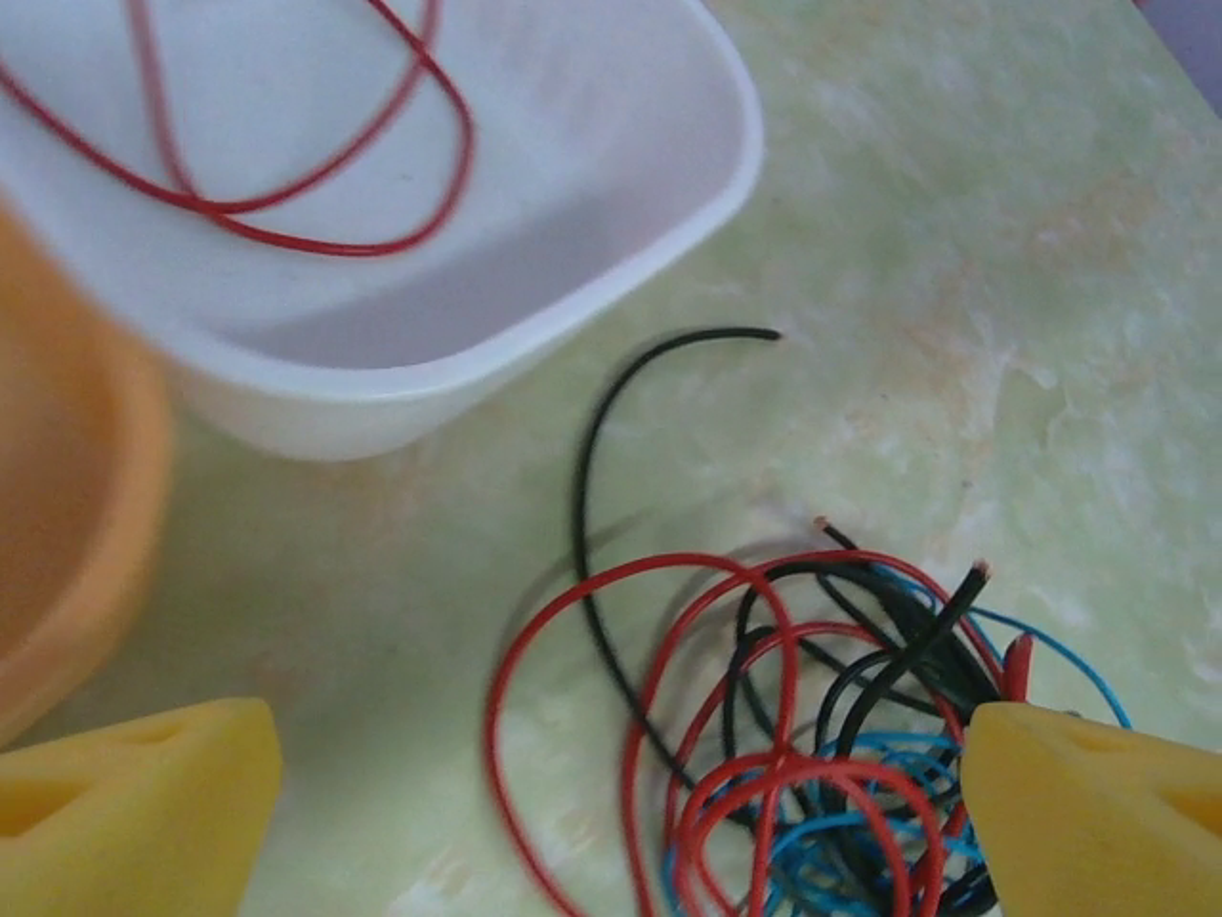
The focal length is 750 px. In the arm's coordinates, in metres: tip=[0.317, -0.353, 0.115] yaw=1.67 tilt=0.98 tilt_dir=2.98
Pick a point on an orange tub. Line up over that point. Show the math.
Orange tub: at (58, 619)
Going straight down, the gripper lands at: (478, 737)
Error right in the picture ≈ -0.072 m
Error up in the picture ≈ 0.008 m
Picture right, in the arm's axes = (cos(yaw), sin(yaw)) = (cos(1.67), sin(1.67)) = (-0.099, 0.995)
Picture up, in the arm's axes = (-sin(yaw), cos(yaw)) = (-0.995, -0.099)
Move = error right * picture right + error up * picture up = -0.072 * (-0.099, 0.995) + 0.008 * (-0.995, -0.099) = (-0.001, -0.072) m
New position = tip + move = (0.317, -0.353) + (-0.001, -0.072) = (0.316, -0.425) m
Distance to move = sqrt((-0.001)^2 + (-0.072)^2) = 0.072 m
Already lined up (within 0.02 m)? 0.072 >= 0.02, so no
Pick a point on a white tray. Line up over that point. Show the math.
White tray: at (617, 109)
Going straight down, the gripper lands at: (478, 737)
Error right in the picture ≈ 0.020 m
Error up in the picture ≈ 0.176 m
Picture right, in the arm's axes = (cos(yaw), sin(yaw)) = (cos(1.67), sin(1.67)) = (-0.099, 0.995)
Picture up, in the arm's axes = (-sin(yaw), cos(yaw)) = (-0.995, -0.099)
Move = error right * picture right + error up * picture up = 0.020 * (-0.099, 0.995) + 0.176 * (-0.995, -0.099) = (-0.177, 0.002) m
New position = tip + move = (0.317, -0.353) + (-0.177, 0.002) = (0.140, -0.351) m
Distance to move = sqrt((-0.177)^2 + 0.002^2) = 0.177 m
Already lined up (within 0.02 m)? 0.177 >= 0.02, so no
